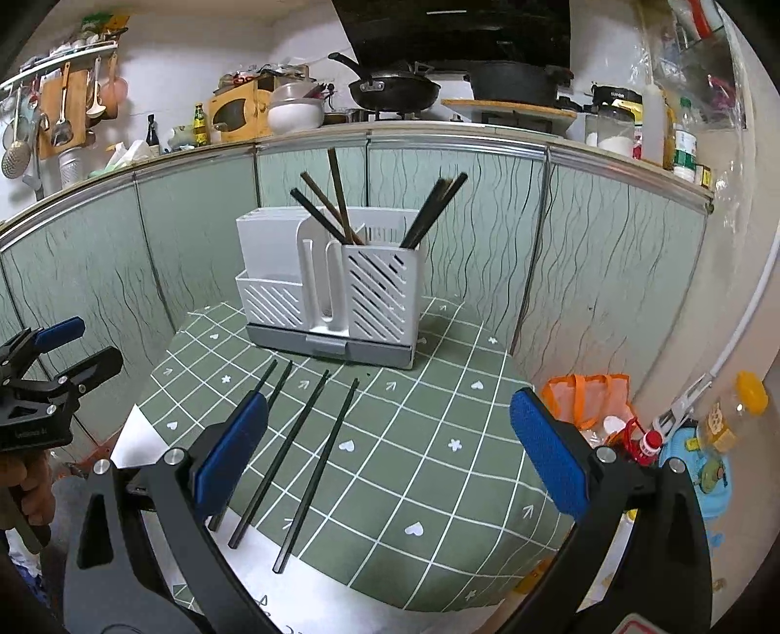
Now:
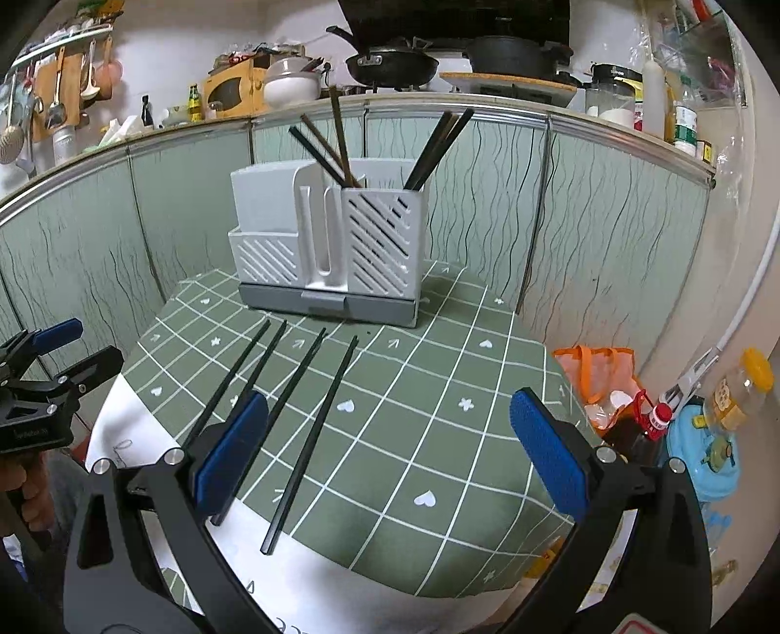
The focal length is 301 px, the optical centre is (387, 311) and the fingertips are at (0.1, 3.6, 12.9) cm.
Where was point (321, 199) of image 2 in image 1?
[322, 253]
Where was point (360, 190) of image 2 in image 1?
[360, 248]
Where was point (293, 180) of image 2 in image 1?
[296, 232]
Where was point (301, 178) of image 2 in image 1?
[303, 231]
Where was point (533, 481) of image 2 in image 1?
[511, 516]
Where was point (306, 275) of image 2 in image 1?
[310, 319]
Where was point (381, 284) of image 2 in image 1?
[380, 331]
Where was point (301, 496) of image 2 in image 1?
[307, 525]
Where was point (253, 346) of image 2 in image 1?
[261, 385]
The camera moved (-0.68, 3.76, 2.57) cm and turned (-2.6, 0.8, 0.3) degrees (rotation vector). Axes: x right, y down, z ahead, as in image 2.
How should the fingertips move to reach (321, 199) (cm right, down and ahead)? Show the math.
Same point in image 1: (322, 253)
Lens distortion: too large to triangulate
Estimated depth ≈ 29.6 cm
Right of the camera ≈ -7.0 cm
Down from the camera ≈ -11.8 cm
From the fingertips = (right, down, depth) - fingertips = (-7.0, -11.8, 29.6) - (0.1, 3.6, 12.9) = (-7.1, -15.4, 16.7) cm
Between the fingers? no
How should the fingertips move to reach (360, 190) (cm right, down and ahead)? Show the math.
Same point in image 1: (360, 248)
Lens distortion: too large to triangulate
Estimated depth ≈ 27.3 cm
Right of the camera ≈ -2.5 cm
Down from the camera ≈ -11.7 cm
From the fingertips = (right, down, depth) - fingertips = (-2.5, -11.7, 27.3) - (0.1, 3.6, 12.9) = (-2.6, -15.3, 14.4) cm
Between the fingers? no
